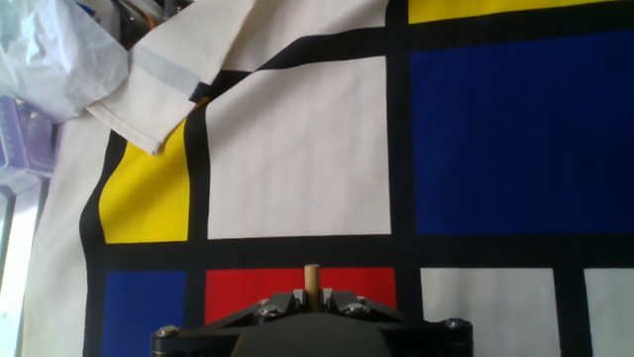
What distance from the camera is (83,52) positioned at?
394 millimetres

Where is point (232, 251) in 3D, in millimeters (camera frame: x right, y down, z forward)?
(-77, 68, 395)

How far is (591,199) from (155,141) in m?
0.360

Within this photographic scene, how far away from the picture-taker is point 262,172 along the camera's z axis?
0.400m

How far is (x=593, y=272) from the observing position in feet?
1.080

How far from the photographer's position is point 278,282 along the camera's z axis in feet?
1.250

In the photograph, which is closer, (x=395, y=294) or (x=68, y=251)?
(x=395, y=294)

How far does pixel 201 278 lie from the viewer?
397mm

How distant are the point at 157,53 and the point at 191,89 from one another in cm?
4.8

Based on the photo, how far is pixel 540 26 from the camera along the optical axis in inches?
14.47

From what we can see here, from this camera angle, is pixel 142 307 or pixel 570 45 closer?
pixel 570 45

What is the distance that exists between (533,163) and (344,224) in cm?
15.7

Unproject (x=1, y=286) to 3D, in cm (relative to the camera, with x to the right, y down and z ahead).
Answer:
(-31.5, 11.1, 44.3)

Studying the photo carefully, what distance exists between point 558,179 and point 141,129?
35.7 cm

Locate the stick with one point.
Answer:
[312, 277]

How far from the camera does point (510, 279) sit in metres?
0.341

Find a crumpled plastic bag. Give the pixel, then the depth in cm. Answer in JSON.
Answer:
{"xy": [50, 56], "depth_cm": 39.2}

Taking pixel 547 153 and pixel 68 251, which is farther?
pixel 68 251

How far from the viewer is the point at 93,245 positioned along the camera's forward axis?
417 mm
